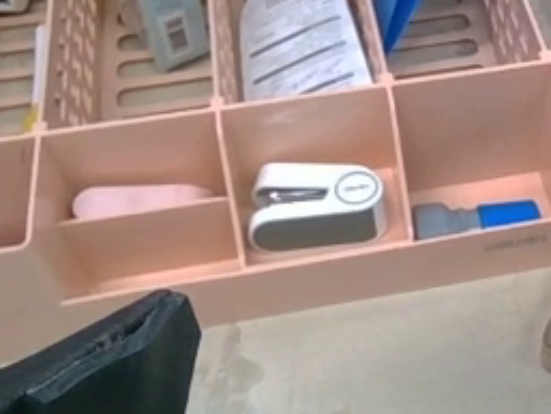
**Question:** Could you estimate how far pixel (217, 166) is from the camera? Tell me briefly.
**Answer:** It's 46.8 cm away.

**Question:** how far away is pixel (273, 262) from the camera in this shot
Tell me briefly.
**Answer:** It's roughly 46.0 cm from the lens.

**Question:** In this picture, how far from the camera is pixel (35, 316)? Tell me briefly.
**Answer:** It's roughly 45.6 cm from the lens.

**Question:** How far back from the lens is pixel (386, 138)? Tell me briefly.
**Answer:** Close to 45.5 cm.

**Question:** Pixel (425, 267) and pixel (269, 1): which one is nearer to the camera? Tell me briefly.
**Answer:** Going with pixel (425, 267).

